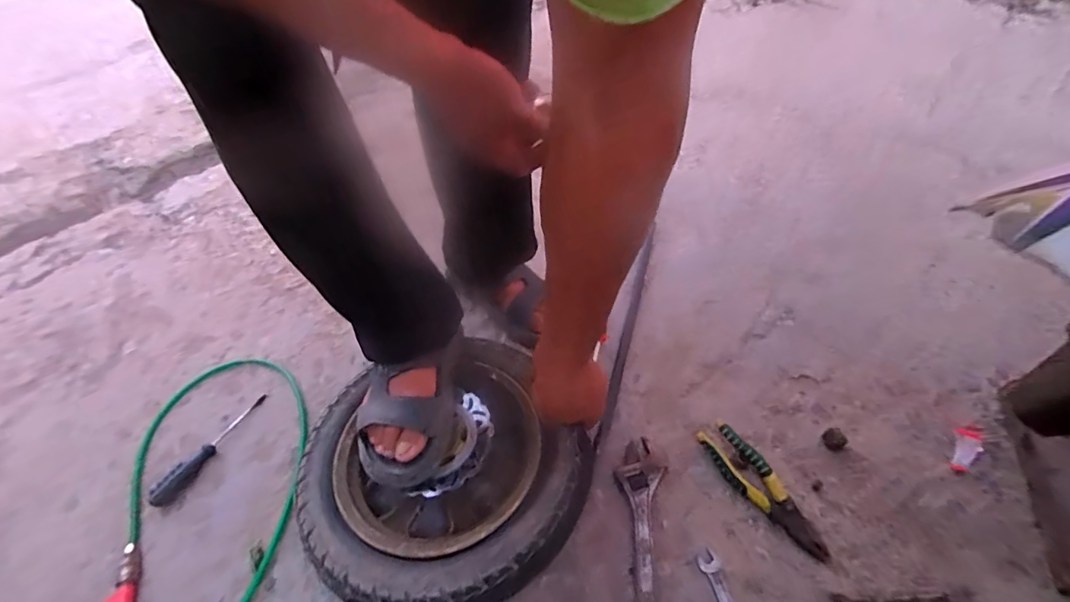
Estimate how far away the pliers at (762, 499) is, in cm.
62.2
